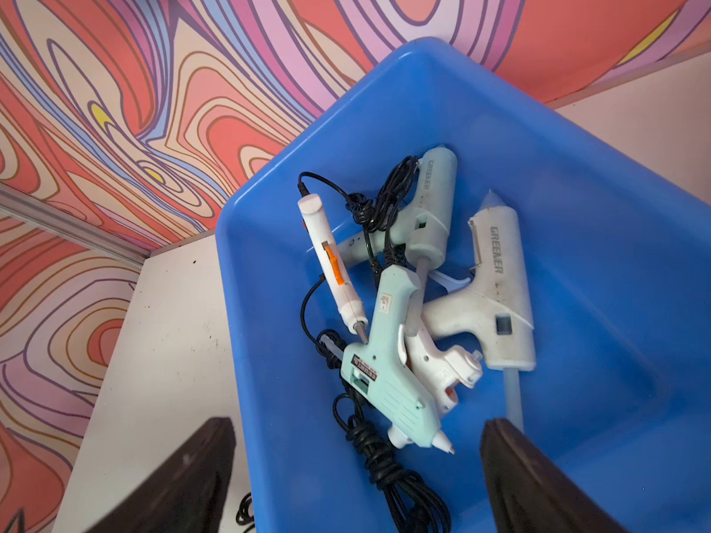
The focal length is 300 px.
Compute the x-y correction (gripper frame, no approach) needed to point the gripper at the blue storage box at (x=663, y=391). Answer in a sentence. The sideways and vertical offset from the gripper's axis to the blue storage box at (x=663, y=391) is 0.220 m to the right and 0.087 m down.
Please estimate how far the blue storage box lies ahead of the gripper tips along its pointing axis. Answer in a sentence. The blue storage box lies ahead of the gripper tips, along the gripper axis, by 0.097 m.
